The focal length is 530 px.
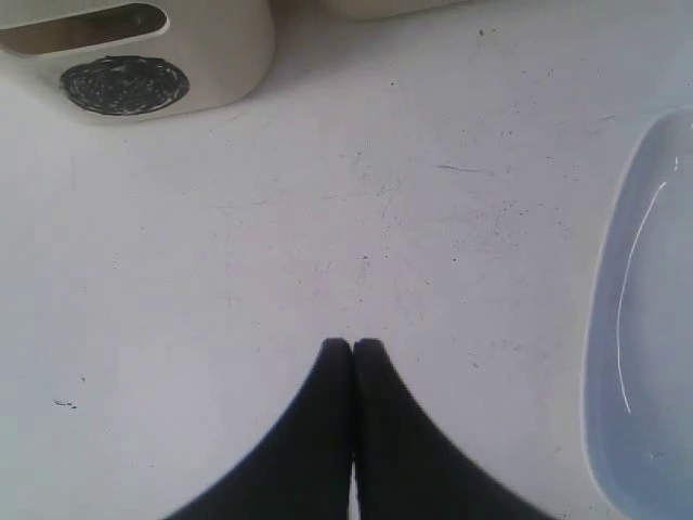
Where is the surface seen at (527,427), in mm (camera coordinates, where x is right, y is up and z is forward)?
(100, -105, 294)

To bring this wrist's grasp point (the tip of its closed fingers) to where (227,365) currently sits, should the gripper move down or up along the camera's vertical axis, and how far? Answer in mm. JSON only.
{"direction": "down", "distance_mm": 44}

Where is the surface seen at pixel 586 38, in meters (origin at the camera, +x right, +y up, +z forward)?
(0.159, 0.129, 0.353)

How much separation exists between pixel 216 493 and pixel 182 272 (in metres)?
0.276

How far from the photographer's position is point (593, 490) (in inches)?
11.24

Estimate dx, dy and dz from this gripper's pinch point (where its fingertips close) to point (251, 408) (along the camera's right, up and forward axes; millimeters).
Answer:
(-54, -67, 185)

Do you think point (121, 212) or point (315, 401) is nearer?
point (315, 401)

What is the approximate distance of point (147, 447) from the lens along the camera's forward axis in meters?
0.302

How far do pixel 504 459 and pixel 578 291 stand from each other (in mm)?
104

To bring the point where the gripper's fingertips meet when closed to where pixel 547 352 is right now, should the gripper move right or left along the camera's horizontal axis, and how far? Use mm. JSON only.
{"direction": "right", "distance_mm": 113}

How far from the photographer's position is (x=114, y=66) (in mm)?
277

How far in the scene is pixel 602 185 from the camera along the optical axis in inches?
12.88

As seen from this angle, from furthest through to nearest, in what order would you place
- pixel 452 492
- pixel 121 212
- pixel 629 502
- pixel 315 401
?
pixel 121 212 → pixel 629 502 → pixel 315 401 → pixel 452 492

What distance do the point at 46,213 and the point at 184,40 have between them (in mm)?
155

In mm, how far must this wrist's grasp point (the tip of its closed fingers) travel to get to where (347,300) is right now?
198

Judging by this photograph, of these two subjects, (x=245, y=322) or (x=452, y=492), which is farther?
(x=245, y=322)

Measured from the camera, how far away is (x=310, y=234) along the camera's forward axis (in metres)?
0.329

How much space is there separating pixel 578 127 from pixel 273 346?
9.14 inches

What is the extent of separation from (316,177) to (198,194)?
76 mm

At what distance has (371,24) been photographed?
36.3cm

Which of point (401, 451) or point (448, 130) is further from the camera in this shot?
point (448, 130)

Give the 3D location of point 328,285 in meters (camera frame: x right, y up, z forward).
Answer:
(-0.010, -0.030, 0.320)

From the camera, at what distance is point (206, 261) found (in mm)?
328

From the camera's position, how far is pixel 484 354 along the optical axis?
30.5cm

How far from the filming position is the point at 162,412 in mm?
306

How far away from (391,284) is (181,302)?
0.127m

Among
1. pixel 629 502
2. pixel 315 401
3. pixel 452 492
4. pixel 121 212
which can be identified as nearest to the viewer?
pixel 452 492
